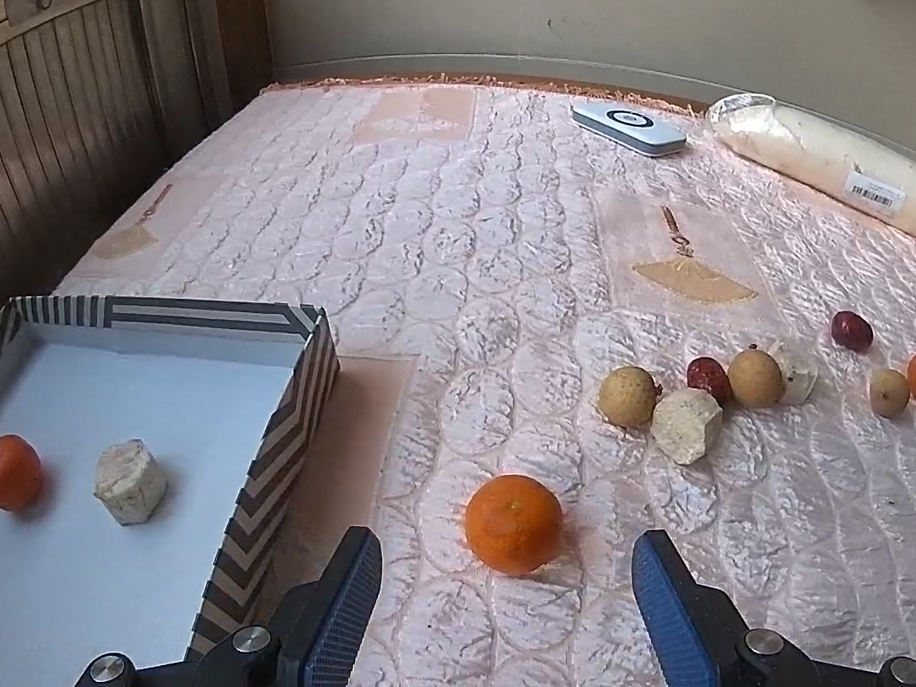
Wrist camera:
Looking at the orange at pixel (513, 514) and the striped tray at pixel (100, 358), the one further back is the striped tray.
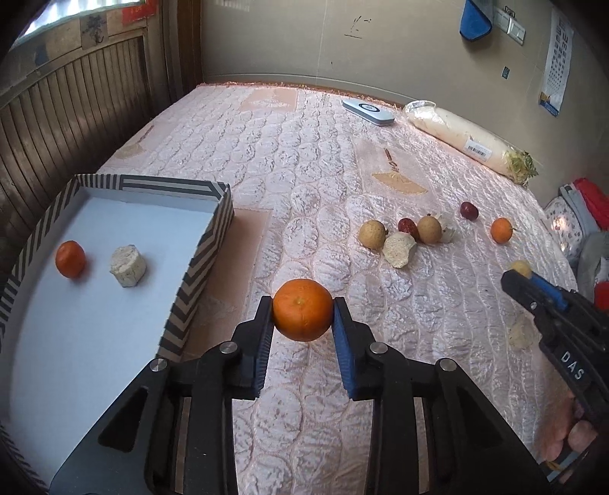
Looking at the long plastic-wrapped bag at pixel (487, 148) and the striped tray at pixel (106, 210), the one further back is the long plastic-wrapped bag.
